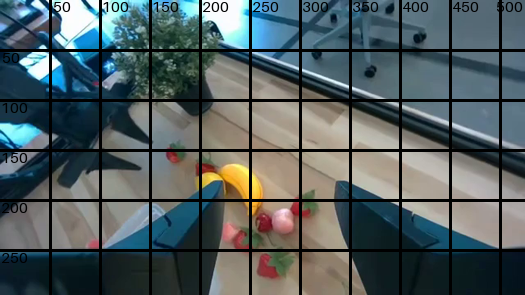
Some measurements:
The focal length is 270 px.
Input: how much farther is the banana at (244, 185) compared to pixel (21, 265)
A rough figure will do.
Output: 368 millimetres
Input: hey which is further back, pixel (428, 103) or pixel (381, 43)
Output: pixel (381, 43)
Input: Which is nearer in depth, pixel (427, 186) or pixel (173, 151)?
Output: pixel (427, 186)
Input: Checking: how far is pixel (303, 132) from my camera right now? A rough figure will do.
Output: 458 millimetres
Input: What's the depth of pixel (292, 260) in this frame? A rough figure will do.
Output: 348 millimetres
